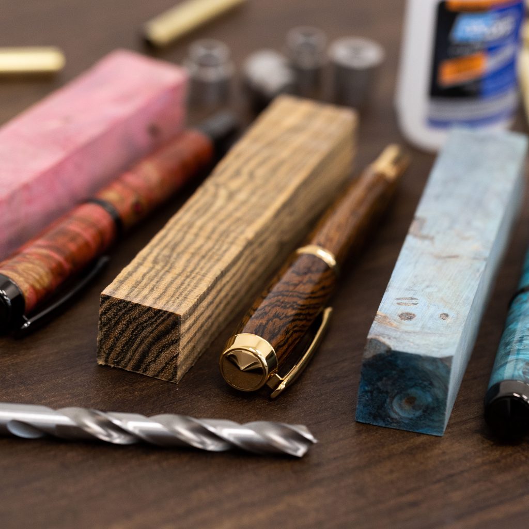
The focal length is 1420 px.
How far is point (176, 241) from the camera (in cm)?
37.0
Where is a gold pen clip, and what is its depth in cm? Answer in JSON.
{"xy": [302, 361], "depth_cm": 35.7}
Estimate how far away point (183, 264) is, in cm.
36.2
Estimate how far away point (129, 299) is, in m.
0.35
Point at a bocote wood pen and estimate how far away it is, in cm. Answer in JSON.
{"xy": [308, 284], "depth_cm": 36.4}
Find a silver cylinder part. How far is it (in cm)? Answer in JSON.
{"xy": [354, 69], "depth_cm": 47.8}
